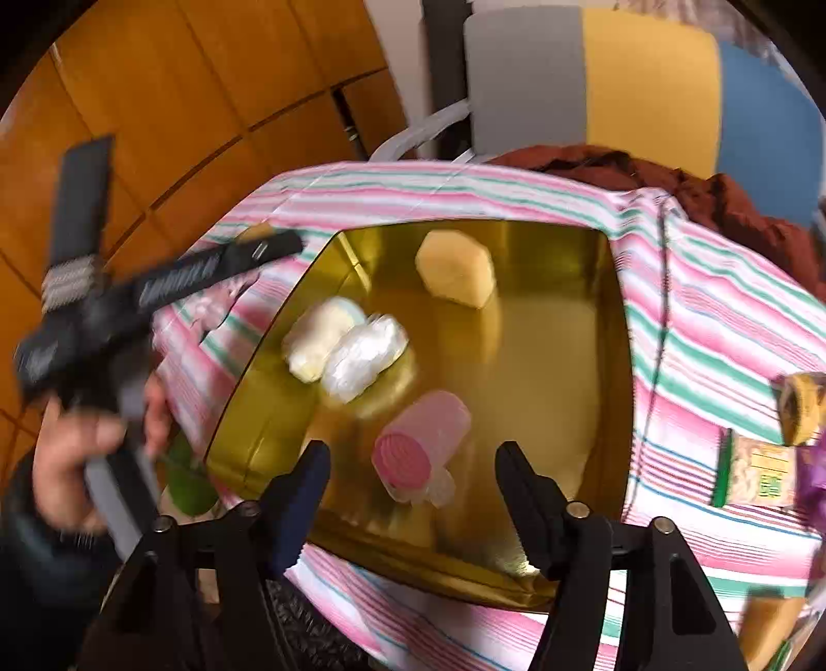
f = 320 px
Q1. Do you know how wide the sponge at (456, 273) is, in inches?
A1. About 2.7 inches

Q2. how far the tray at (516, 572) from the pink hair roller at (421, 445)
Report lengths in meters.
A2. About 0.102 meters

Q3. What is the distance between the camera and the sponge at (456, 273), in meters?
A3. About 0.242 meters

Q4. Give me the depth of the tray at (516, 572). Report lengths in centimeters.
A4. About 14.8 centimeters

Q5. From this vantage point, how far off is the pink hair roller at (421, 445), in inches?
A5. About 5.7 inches

